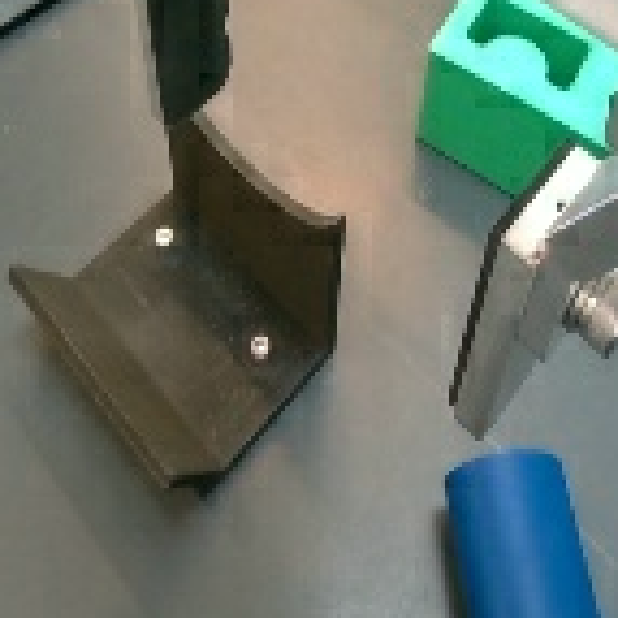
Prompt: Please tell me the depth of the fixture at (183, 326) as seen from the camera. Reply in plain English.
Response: Looks like 0.341 metres.

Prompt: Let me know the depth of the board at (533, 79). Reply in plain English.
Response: I'd estimate 0.368 metres.

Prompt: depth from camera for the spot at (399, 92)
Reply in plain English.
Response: The spot at (399, 92) sits about 0.438 metres away.

